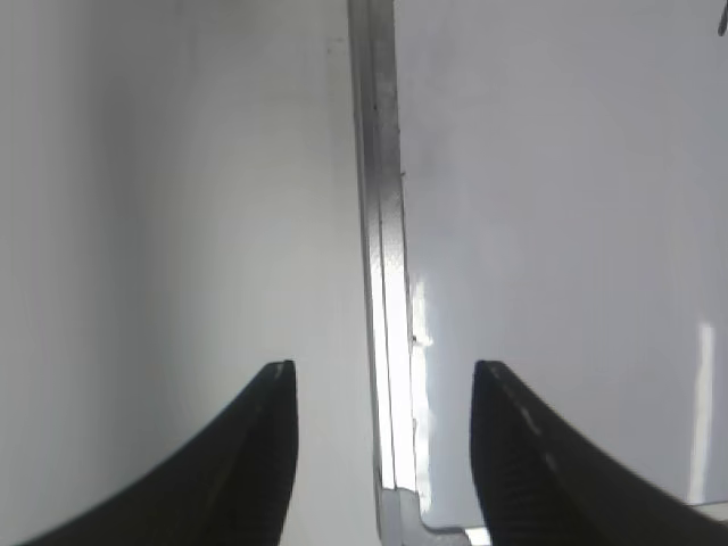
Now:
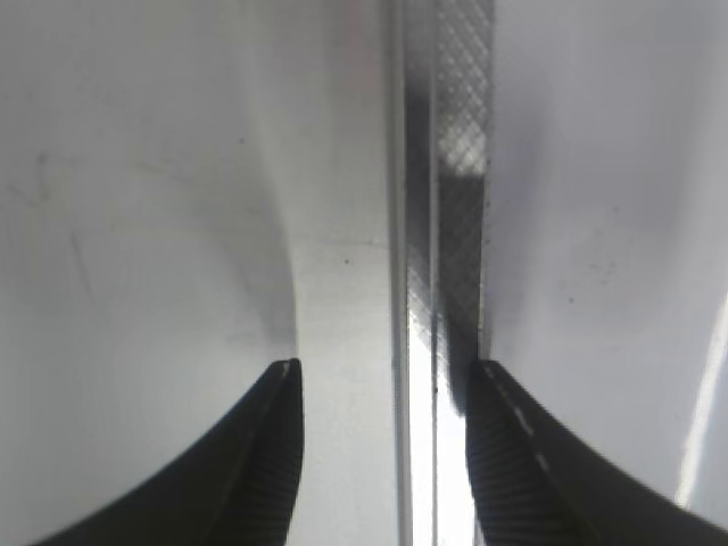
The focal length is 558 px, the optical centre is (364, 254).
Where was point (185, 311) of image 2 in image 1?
[241, 92]
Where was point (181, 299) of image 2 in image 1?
[239, 85]
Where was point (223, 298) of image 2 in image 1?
[261, 85]
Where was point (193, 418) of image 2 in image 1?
[242, 162]
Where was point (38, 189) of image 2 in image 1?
[171, 20]
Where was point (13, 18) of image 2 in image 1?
out of view
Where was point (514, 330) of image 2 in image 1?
[418, 102]
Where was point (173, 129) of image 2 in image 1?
out of view
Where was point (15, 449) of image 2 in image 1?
[137, 182]
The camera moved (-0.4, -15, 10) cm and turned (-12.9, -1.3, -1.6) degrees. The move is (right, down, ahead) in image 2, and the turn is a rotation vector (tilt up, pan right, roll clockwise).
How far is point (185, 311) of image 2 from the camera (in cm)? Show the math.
Match in image 1: (241, 92)
Lens distortion: small
Without the rotation = (241, 92) rotated by (12.9, 1.3, 1.6) degrees = (250, -59)
Parallax in y = -59 − 311 = -370 px
Pixels from centre = -59 − 254 = -313 px
Depth = (focal length × move down − pixels from centre × move ahead) / parallax = (558 × (-15) − (-313) × 10) / (-370) = (-8370 − (-3130)) / (-370) = -5240 / (-370) = 14.2 cm
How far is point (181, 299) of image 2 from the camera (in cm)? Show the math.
Match in image 1: (239, 85)
Lens distortion: small
Without the rotation = (239, 85) rotated by (12.9, 1.3, 1.6) degrees = (247, -67)
Parallax in y = -67 − 299 = -366 px
Pixels from centre = -67 − 254 = -321 px
Depth = (focal length × move down − pixels from centre × move ahead) / parallax = (558 × (-15) − (-321) × 10) / (-366) = (-8370 − (-3210)) / (-366) = -5160 / (-366) = 14.1 cm
